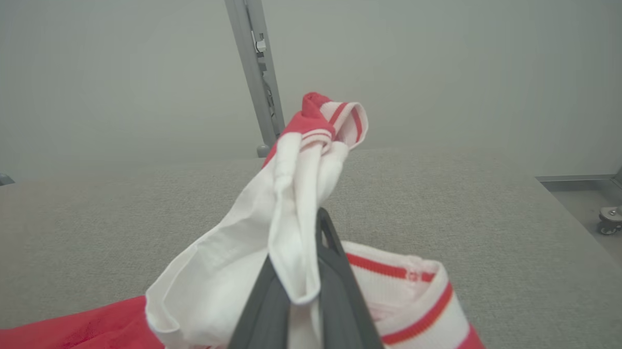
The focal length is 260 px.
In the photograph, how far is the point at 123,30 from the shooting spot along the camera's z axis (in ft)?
1.792

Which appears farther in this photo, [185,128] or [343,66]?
[185,128]

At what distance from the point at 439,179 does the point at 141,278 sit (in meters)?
0.357

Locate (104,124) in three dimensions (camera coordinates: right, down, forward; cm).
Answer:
(-58.7, -14.3, 69.2)

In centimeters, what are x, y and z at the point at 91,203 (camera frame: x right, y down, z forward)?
(-32.6, 4.3, 36.1)

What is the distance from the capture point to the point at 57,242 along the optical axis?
29.7 centimetres

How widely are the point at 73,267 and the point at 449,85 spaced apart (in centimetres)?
75.4

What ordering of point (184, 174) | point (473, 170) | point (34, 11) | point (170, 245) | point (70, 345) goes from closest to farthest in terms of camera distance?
point (70, 345) → point (170, 245) → point (473, 170) → point (184, 174) → point (34, 11)

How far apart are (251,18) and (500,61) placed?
0.558 metres

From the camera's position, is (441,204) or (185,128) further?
(185,128)

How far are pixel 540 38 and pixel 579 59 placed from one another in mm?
114

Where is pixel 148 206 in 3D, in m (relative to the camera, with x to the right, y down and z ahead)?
(-0.221, 0.044, 0.337)

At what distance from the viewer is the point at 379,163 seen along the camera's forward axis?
37.8cm

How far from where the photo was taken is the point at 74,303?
0.227 meters

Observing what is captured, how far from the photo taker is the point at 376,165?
14.70 inches

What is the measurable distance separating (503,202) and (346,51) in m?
0.440

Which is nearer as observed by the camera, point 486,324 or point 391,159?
point 486,324

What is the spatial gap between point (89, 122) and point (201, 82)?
0.374 m

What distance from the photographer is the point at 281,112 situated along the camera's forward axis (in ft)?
2.226

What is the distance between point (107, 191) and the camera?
0.386 metres

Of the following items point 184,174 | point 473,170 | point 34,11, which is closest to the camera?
point 473,170

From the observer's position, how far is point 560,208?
28.6cm

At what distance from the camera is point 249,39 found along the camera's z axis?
1.853 ft
